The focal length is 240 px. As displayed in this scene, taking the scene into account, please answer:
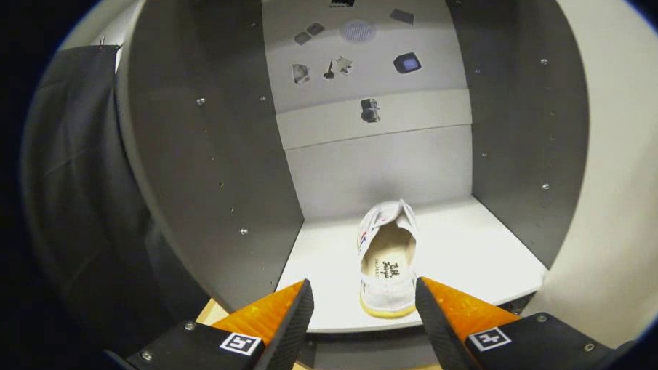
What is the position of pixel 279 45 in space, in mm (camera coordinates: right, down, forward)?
(-102, -291, 362)

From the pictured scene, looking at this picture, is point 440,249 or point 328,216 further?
point 328,216

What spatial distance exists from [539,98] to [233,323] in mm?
339

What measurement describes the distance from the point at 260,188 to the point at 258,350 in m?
0.271

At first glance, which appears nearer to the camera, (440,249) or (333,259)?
(440,249)

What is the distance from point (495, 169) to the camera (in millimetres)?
310

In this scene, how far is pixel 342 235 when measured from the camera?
39.7 centimetres

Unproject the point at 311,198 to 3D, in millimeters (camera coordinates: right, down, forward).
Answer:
(-35, 31, 469)

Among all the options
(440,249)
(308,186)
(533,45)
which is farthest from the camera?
(308,186)

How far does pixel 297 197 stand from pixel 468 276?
34.3 cm

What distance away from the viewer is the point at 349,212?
0.470m

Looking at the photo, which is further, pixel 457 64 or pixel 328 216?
pixel 328 216

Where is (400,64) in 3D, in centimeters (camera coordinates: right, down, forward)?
(11.6, -24.4, 35.3)

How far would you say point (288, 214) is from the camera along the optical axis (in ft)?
1.335

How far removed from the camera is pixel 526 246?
231 mm

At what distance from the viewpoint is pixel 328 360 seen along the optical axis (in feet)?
1.027

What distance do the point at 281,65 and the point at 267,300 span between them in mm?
416

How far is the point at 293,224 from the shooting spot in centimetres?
41.9

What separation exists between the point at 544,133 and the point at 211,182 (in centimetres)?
35.7

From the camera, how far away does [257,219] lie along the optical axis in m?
0.295

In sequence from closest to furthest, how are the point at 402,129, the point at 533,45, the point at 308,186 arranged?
the point at 533,45 < the point at 402,129 < the point at 308,186

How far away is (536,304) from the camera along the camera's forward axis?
0.552 ft

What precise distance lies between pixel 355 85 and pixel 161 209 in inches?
14.22
